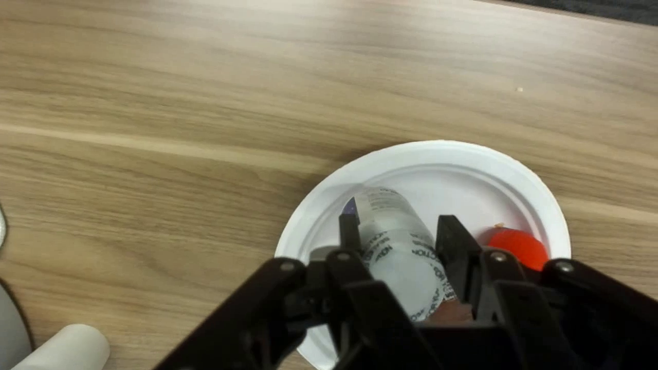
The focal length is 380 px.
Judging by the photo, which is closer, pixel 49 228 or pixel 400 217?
pixel 400 217

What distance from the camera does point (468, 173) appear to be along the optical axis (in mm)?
258

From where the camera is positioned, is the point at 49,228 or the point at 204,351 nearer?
the point at 204,351

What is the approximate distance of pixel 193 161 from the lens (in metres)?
0.271

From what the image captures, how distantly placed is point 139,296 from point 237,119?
16.8 cm

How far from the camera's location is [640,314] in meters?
0.097

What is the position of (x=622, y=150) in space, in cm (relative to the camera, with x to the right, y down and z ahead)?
(20.7, -2.6, 26.8)

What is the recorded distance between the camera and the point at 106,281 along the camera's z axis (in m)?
0.301

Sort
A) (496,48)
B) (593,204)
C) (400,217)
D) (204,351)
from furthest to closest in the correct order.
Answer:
(593,204)
(496,48)
(400,217)
(204,351)

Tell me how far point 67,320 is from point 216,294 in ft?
0.418

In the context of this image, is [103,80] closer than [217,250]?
Yes

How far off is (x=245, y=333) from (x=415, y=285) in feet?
0.286

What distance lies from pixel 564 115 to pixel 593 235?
0.323 ft

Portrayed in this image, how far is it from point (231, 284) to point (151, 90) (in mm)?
157

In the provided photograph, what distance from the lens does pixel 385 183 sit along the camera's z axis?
267 mm

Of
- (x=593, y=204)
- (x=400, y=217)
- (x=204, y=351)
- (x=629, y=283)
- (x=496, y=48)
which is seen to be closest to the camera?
(x=204, y=351)

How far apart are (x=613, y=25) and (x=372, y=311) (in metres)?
0.266

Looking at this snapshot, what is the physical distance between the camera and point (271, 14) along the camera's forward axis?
9.53 inches

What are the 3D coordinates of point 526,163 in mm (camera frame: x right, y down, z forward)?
(140, -17, 271)

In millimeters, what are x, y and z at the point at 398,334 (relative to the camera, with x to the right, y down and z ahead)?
(15, 33, 83)

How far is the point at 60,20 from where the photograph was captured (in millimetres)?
242

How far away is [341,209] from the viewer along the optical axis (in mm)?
273

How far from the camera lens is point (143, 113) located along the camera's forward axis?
0.260 metres
